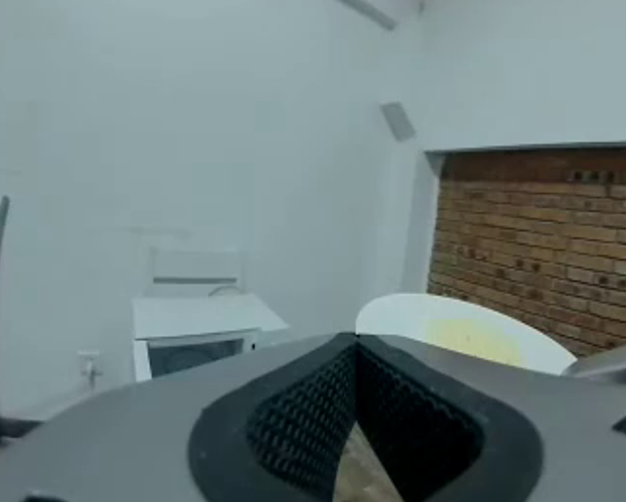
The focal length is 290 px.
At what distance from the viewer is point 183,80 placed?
852mm

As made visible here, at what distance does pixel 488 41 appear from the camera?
0.916 metres

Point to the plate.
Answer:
(465,327)

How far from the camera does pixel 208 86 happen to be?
0.897 m

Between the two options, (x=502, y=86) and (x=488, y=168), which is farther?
(x=488, y=168)

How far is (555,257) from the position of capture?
0.927 meters

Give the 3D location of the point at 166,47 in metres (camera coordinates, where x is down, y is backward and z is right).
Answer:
(-0.650, -0.789, -0.516)

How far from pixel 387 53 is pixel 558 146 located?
93.6 cm

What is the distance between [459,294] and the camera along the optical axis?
1.313m

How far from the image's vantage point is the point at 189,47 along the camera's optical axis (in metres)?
0.824

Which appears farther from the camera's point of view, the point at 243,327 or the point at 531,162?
the point at 531,162

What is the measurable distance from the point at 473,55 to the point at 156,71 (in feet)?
4.238

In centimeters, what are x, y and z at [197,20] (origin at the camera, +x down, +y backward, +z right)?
(-77.9, -80.4, -43.5)

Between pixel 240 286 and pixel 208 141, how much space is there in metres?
0.539

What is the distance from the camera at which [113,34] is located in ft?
2.281

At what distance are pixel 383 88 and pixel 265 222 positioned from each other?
87.9 cm

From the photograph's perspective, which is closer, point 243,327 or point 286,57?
point 243,327

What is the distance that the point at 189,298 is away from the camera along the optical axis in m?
0.962
